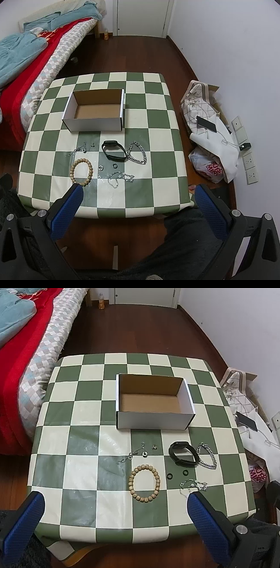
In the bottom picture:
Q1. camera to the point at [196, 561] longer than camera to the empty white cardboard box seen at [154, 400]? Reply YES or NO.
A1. YES

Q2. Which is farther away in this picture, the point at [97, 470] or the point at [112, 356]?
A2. The point at [112, 356]

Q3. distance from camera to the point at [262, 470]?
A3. 25.2 in

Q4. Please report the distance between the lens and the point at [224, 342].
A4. 46.7 in

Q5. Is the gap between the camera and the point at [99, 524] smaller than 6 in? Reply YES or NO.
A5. NO

